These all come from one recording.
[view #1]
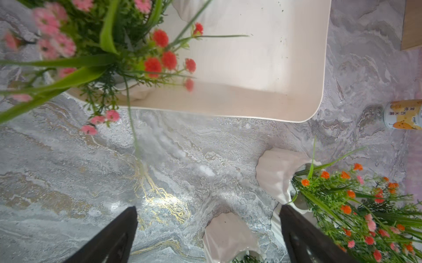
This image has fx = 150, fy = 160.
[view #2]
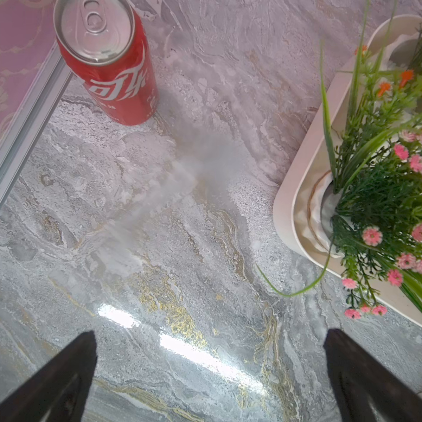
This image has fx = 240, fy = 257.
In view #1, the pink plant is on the left.
